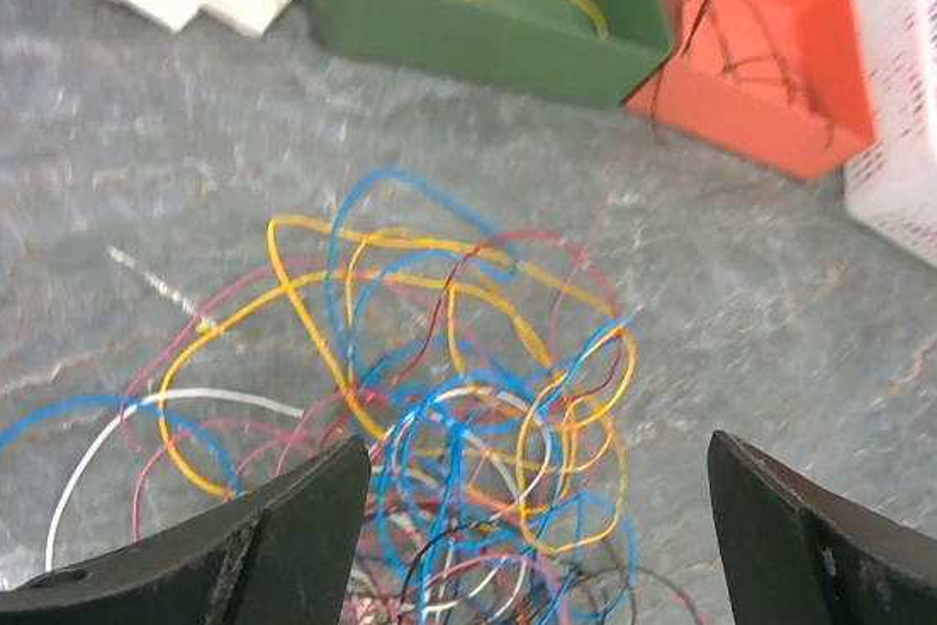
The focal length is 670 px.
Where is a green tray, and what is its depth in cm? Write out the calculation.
Pixel: (521, 38)
Endpoints: (314, 33), (671, 33)
Span in the image = 671 - 314 = 357 px
True span ≈ 20.5 cm
Distance from the camera = focal length × true span / span in the image = 670 × 20.5 / 357 = 38.5 cm
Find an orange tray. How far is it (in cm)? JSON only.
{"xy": [785, 45], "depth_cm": 57.7}
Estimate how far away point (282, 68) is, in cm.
33.9
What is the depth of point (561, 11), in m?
0.446
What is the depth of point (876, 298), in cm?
54.9
